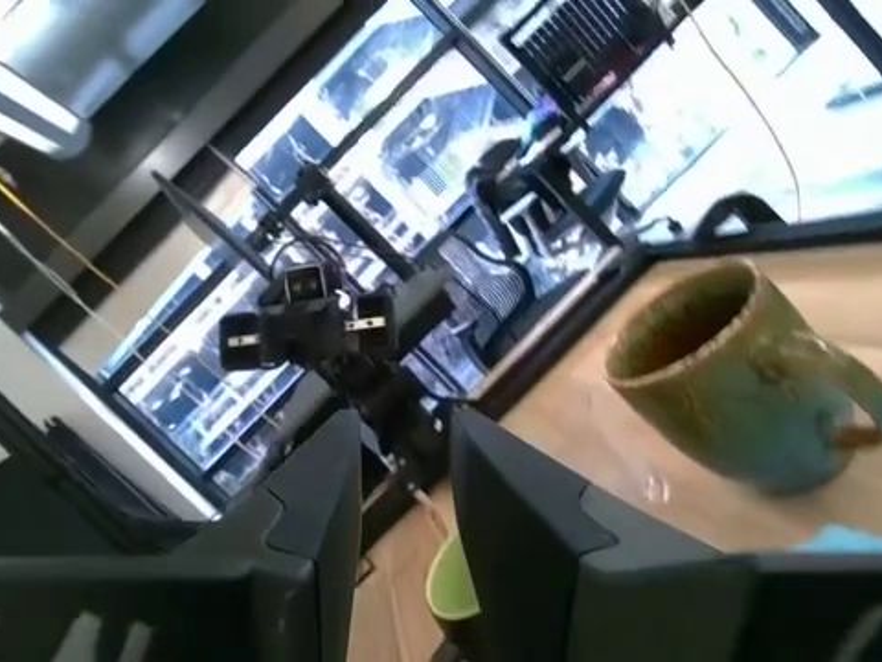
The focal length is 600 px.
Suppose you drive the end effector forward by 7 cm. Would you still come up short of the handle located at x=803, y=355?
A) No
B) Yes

B)

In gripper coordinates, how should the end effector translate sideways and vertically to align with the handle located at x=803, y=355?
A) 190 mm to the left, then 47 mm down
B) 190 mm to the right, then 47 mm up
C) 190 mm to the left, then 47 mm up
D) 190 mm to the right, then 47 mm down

D)

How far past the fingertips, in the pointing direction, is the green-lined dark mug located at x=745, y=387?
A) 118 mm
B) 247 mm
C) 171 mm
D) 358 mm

C)

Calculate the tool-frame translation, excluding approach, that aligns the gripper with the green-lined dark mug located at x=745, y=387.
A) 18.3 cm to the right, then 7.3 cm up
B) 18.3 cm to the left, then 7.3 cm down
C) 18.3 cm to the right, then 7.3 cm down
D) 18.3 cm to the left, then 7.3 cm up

C)

